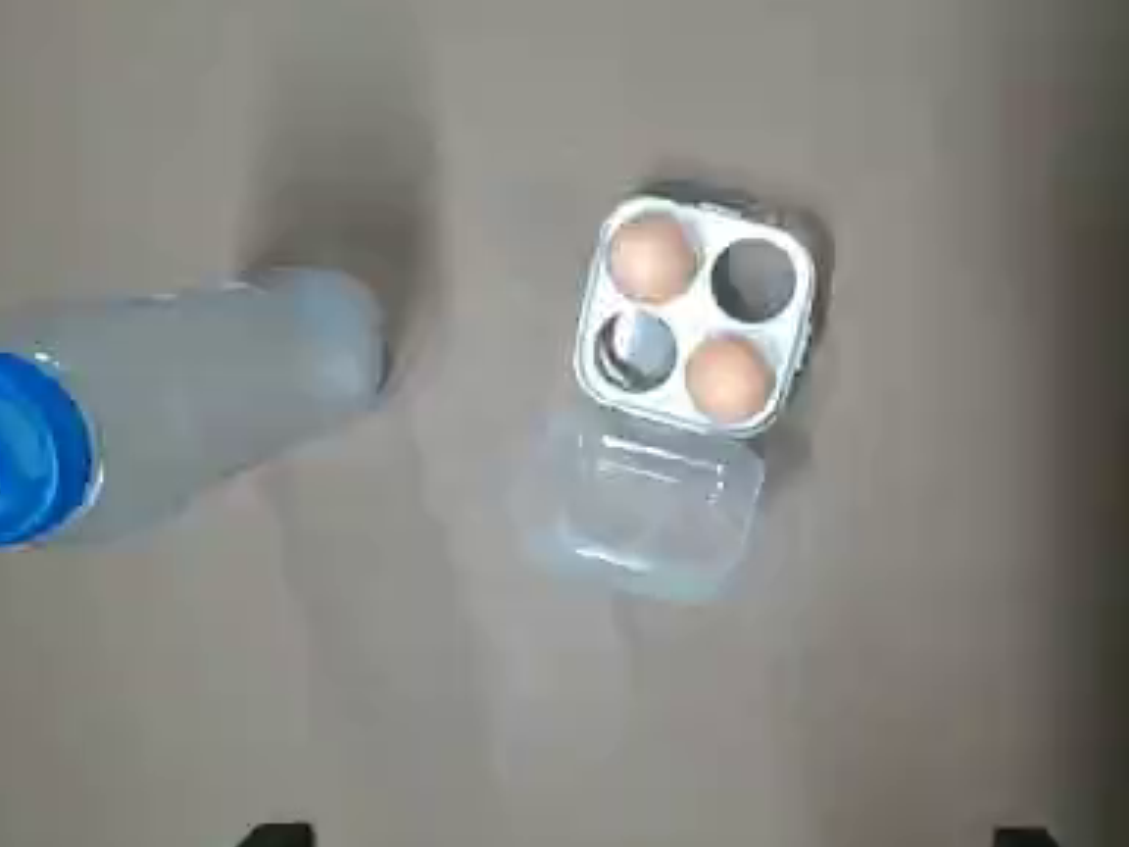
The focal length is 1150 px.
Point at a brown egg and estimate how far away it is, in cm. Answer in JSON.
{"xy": [727, 372], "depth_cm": 53.9}
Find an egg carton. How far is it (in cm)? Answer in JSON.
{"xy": [748, 295], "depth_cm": 56.2}
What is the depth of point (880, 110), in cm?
54.4
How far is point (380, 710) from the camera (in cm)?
64.0
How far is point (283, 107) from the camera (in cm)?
56.9
